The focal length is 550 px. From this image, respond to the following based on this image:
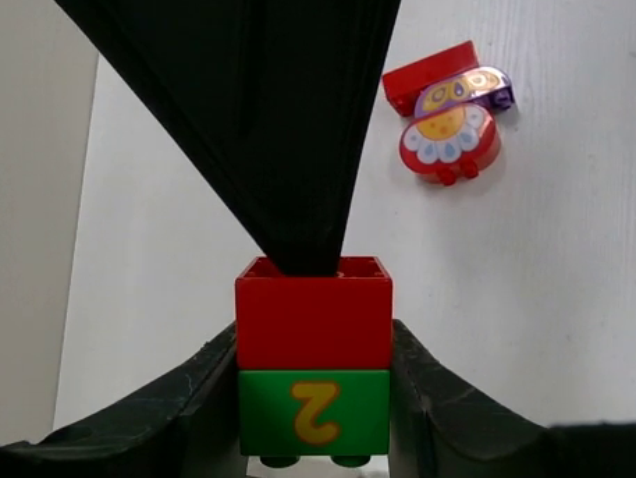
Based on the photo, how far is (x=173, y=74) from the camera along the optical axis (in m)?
0.098

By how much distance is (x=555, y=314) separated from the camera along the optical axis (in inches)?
13.33

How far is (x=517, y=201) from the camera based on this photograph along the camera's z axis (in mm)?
358

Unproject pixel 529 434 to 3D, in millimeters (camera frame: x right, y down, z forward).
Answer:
(27, 25, 67)

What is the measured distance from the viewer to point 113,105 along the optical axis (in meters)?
0.514

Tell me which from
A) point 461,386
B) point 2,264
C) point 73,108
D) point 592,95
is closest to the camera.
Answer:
point 461,386

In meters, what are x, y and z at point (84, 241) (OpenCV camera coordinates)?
(-0.215, 0.003, 0.509)

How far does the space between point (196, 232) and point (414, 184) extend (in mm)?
187

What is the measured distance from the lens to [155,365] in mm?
461

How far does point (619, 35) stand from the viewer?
1.132 feet

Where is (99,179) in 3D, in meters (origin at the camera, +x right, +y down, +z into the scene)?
(-0.201, -0.055, 0.511)

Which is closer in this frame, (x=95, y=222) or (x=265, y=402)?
(x=265, y=402)

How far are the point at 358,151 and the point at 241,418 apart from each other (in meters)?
0.061

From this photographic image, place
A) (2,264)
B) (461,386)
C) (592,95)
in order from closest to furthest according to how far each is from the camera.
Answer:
(461,386), (592,95), (2,264)

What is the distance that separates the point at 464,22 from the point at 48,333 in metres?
0.429

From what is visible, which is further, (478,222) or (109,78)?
(109,78)

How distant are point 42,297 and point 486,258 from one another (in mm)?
376

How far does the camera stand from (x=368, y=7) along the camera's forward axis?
0.308ft

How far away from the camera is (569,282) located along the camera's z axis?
338 millimetres

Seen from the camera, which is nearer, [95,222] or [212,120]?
[212,120]

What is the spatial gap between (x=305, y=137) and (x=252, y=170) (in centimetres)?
1.2

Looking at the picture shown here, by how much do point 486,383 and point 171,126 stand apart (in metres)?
0.307

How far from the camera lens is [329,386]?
0.109m
